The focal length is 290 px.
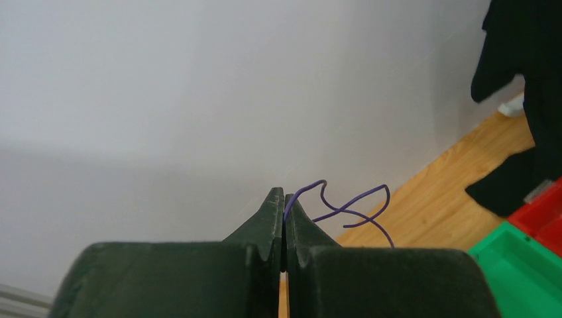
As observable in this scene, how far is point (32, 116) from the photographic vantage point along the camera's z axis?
33.9cm

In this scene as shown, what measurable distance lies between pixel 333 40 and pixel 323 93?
0.08m

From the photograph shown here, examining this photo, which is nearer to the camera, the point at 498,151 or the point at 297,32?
the point at 297,32

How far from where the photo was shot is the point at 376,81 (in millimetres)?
477

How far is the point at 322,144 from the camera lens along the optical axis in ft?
1.66

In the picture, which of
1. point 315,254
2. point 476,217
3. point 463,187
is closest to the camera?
point 315,254

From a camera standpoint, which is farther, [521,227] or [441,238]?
[441,238]

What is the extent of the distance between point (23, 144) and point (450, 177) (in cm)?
70.4

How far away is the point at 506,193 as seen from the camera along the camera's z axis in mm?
496

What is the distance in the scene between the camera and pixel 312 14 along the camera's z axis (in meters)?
0.39

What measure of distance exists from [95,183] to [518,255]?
0.63 metres

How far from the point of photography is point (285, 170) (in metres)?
0.51

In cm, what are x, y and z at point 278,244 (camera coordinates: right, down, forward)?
(-0.2, 2.4, 8.3)

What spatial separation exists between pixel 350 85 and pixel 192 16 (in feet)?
0.83

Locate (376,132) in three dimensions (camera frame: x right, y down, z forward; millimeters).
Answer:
(169, -55, 533)

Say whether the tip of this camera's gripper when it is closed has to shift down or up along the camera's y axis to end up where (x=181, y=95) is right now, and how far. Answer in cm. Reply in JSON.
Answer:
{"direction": "up", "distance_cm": 10.9}

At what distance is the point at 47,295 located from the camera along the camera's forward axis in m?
0.47

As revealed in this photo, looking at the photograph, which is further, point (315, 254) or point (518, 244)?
point (518, 244)

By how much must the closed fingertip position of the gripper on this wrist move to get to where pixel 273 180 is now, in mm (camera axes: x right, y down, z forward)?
(-22, 15, 360)

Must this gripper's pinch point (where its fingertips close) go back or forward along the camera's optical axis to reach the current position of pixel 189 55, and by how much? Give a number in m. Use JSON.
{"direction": "forward", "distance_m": 0.214}

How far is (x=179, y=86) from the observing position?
0.38m

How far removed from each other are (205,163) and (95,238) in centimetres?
21.2

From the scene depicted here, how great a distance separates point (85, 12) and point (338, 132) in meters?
0.39

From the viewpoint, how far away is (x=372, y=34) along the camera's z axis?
0.43 metres

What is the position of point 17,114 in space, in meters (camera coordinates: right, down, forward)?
(-0.316, -0.056, 0.333)

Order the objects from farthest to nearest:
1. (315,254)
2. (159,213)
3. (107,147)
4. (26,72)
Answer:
(159,213) → (107,147) → (26,72) → (315,254)

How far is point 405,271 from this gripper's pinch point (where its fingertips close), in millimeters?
118
